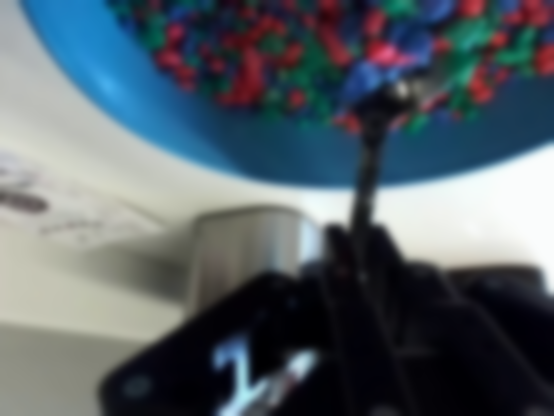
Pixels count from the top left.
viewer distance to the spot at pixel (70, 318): 0.475m
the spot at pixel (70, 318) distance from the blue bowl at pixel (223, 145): 0.385m
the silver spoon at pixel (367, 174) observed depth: 0.157m
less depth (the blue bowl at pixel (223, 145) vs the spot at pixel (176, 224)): the blue bowl at pixel (223, 145)
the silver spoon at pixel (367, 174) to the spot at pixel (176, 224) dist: 0.324m
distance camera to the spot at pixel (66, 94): 0.246m
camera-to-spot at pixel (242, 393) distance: 0.106m
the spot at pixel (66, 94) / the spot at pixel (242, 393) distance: 0.210m
